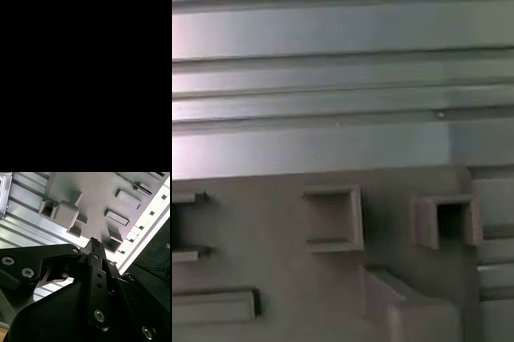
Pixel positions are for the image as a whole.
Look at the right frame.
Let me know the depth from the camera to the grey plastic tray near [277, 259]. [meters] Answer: Looks like 0.35 m.
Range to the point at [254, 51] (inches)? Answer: It's roughly 14 in from the lens.
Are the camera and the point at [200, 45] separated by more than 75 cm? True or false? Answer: False.
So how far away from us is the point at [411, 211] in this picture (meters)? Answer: I'd say 0.36 m.
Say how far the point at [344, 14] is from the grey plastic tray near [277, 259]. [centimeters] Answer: Best guess: 16 cm.
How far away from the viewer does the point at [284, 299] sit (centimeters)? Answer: I'd estimate 34 cm.
